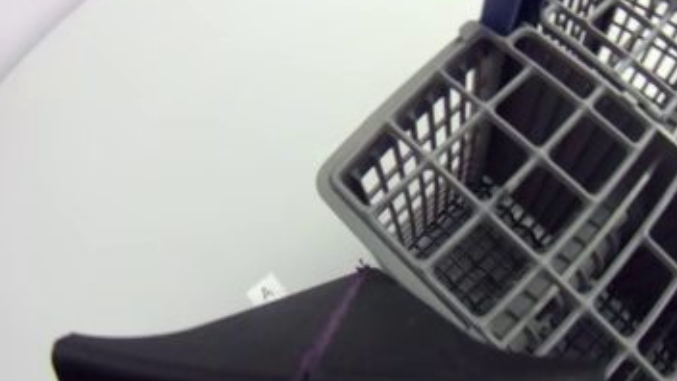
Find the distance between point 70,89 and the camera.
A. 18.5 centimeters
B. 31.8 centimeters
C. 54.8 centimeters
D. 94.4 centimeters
B.
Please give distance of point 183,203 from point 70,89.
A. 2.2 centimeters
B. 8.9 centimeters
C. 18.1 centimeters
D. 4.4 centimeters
C.
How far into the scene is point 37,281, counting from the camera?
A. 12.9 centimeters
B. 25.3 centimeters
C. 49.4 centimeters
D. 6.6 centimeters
B.
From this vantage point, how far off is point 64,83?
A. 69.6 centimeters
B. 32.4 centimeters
B.
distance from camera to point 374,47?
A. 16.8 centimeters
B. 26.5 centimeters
B.
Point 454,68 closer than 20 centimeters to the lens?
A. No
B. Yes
B.
